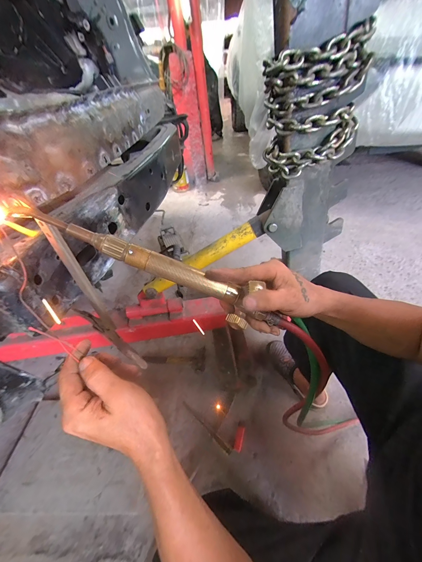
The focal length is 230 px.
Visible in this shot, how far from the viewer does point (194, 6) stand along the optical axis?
4.954ft

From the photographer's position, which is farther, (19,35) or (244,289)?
(19,35)

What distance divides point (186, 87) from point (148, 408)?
7.380 feet

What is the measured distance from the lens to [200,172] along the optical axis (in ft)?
7.12

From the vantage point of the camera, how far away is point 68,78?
100.4cm

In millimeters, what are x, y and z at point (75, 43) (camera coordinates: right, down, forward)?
(-565, -995, 948)

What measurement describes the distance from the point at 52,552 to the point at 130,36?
169.6cm

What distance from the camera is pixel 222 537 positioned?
0.23m

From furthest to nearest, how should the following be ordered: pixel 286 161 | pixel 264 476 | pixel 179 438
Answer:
1. pixel 179 438
2. pixel 264 476
3. pixel 286 161

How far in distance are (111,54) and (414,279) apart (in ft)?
5.69

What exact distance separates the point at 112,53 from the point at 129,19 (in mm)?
129

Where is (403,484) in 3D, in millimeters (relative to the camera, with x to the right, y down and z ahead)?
(300, 317, 354)

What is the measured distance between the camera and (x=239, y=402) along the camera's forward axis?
76.0cm

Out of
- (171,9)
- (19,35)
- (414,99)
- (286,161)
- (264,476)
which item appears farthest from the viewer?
(171,9)

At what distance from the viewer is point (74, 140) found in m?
0.35

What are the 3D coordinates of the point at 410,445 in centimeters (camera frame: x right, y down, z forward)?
(33.5, 27.5, 38.0)

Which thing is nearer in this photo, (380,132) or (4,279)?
(4,279)

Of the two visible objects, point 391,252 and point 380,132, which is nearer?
point 380,132

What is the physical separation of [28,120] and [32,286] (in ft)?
0.69

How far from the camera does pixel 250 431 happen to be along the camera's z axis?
2.328 ft

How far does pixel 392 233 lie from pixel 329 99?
4.418ft

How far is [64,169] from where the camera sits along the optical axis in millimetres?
337

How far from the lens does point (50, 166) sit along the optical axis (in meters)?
0.32
